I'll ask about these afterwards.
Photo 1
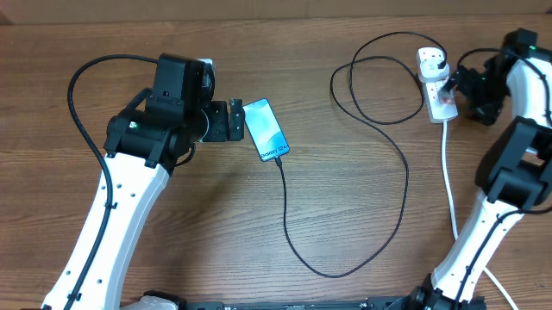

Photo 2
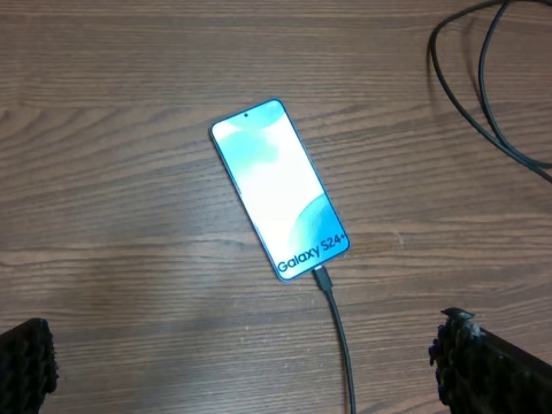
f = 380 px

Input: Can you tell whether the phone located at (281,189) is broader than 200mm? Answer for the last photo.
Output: no
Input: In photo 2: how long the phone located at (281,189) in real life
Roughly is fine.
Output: ~157mm
